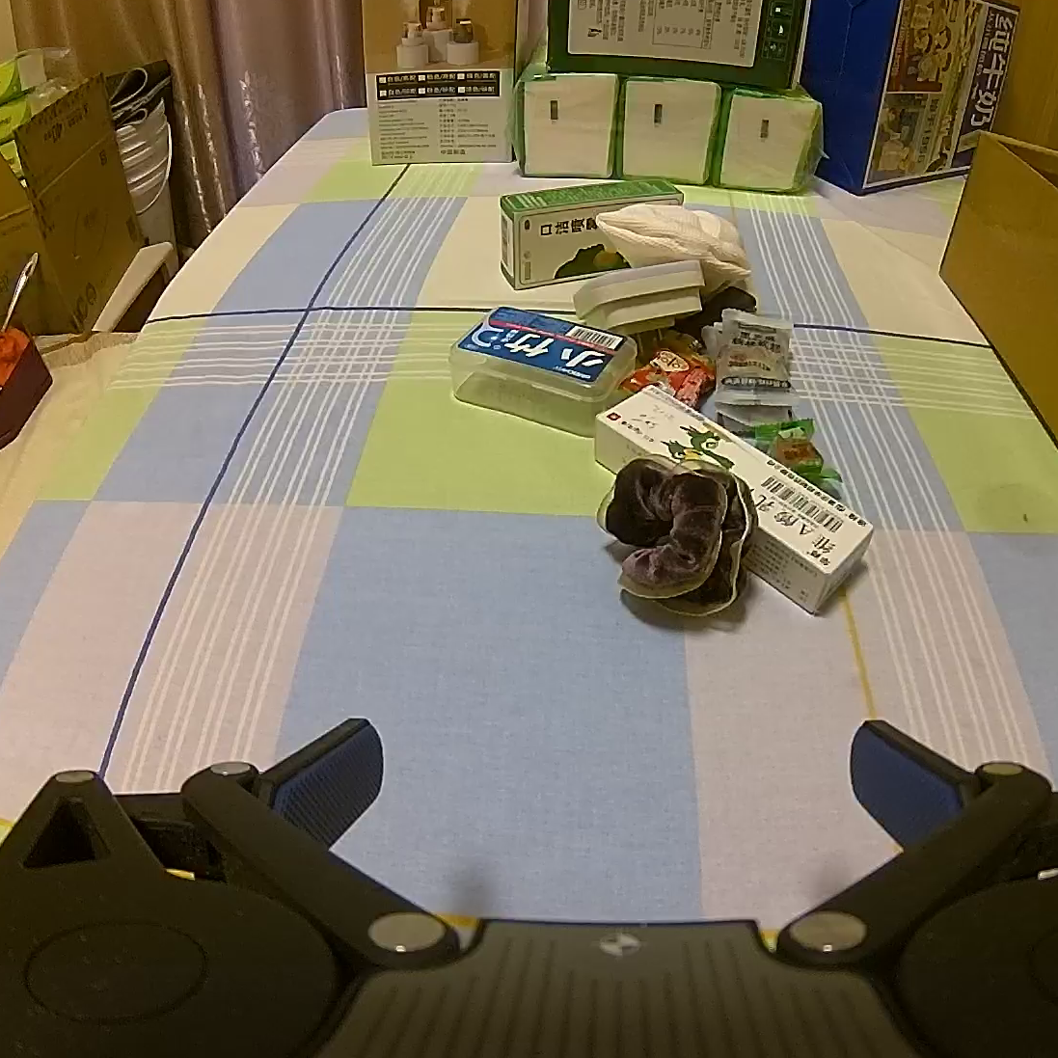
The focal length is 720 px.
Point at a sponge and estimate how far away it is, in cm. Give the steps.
Position in the image: (642, 295)
Edge pixels: (575, 310), (704, 289)
Size in the image = √((704 - 575)² + (310 - 289)²) = 131 px
Real size ≈ 7.1 cm
Depth = focal length × real size / size in the image = 720 × 7.1 / 131 = 39.0 cm
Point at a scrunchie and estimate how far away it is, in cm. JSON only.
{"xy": [676, 538], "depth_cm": 25.3}
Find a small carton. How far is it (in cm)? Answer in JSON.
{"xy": [561, 220], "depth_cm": 40.7}
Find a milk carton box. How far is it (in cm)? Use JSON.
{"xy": [916, 84], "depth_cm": 52.4}
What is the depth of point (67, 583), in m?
0.269
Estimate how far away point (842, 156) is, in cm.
57.6
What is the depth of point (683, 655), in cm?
27.3
